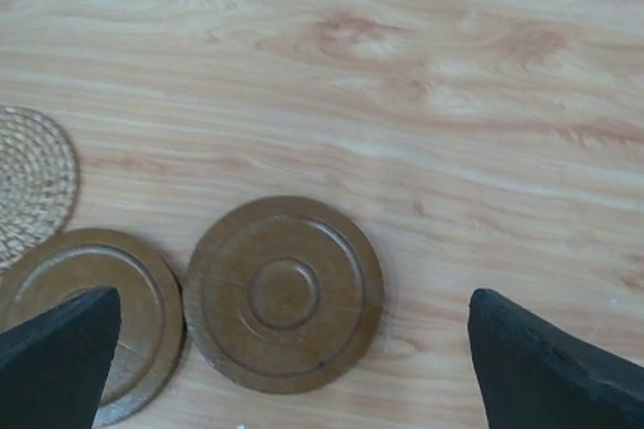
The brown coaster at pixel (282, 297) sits 0.324 m from the camera.
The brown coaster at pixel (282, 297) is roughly 0.108 m across.
